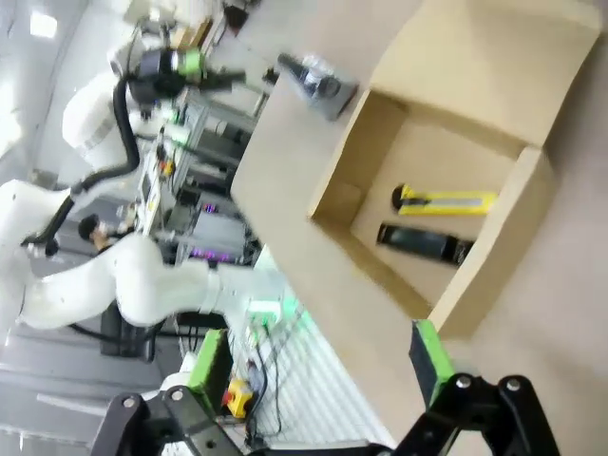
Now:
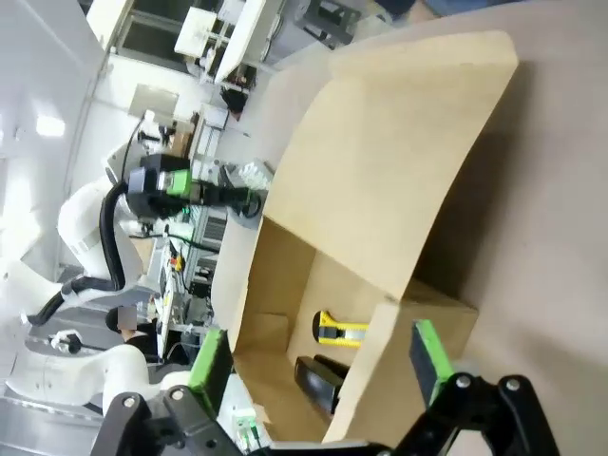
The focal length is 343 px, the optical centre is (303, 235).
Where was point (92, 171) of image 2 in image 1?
[77, 76]
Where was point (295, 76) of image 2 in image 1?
out of view
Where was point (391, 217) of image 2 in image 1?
[527, 95]
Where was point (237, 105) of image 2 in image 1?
[236, 22]
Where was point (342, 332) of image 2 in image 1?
[429, 202]
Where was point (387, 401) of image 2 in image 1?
[513, 233]
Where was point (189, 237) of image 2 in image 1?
[184, 141]
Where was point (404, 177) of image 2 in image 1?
[533, 73]
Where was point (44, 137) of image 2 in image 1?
[35, 37]
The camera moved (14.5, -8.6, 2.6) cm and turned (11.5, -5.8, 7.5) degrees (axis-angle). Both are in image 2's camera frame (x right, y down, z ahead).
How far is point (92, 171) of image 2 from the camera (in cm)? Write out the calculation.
In image 1: (77, 76)
Lens distortion: too large to triangulate
Depth by eye ≈ 497.7 cm
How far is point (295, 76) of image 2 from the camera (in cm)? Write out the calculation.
In image 1: out of view, so can't triangulate
Depth by eye ≈ 63.2 cm
